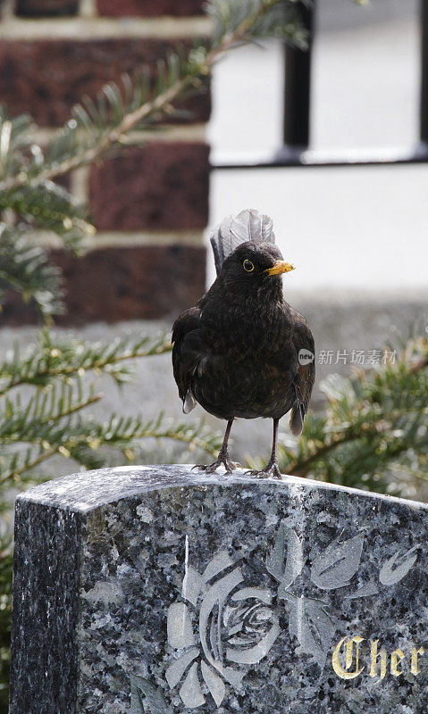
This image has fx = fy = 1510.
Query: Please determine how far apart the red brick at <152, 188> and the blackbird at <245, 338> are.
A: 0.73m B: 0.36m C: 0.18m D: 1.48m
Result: A: 0.73m
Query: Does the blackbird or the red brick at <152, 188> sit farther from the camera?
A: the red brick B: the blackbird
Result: A: the red brick
